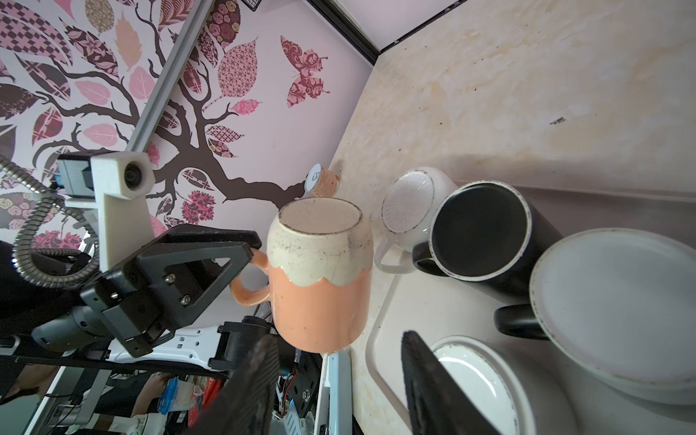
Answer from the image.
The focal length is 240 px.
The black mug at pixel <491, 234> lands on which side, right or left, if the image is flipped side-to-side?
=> left
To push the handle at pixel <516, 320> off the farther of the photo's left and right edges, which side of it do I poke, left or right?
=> right
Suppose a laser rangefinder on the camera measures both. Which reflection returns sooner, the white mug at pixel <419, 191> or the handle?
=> the handle
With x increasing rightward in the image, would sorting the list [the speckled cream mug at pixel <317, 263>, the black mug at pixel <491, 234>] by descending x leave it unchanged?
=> no
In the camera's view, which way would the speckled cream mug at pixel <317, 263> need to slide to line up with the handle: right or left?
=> right
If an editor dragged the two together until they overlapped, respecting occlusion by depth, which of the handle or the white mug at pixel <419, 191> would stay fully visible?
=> the handle
